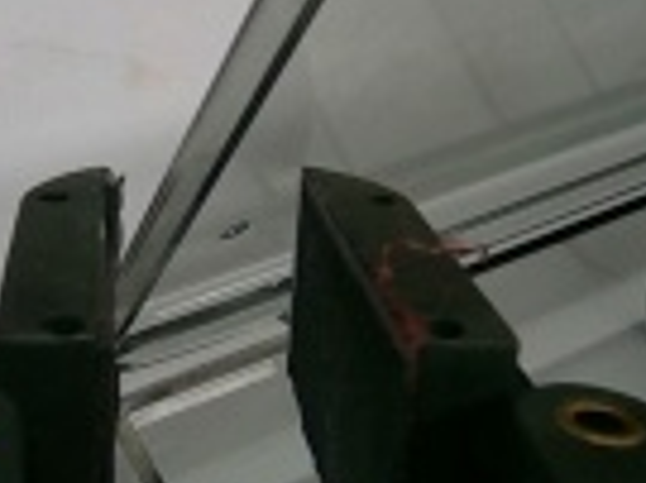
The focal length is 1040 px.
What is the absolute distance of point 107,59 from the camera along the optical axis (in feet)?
0.704

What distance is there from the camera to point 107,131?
203 millimetres

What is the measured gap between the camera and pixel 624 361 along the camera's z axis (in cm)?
20.7

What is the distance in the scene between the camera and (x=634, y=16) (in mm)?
123

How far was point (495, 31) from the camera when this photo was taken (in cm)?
10.4

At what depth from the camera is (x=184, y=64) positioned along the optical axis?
0.220m

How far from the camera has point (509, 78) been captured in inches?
4.60

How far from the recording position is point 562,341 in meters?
0.204
